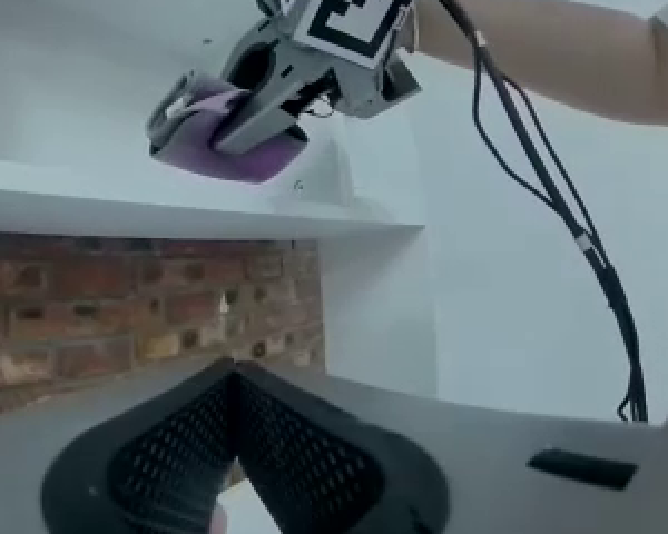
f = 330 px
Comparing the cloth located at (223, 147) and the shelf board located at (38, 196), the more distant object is the cloth.
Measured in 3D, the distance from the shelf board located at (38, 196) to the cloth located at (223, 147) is 0.147 metres.
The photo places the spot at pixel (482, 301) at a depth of 0.631 metres.
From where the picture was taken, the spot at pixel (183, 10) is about 0.345 metres away.
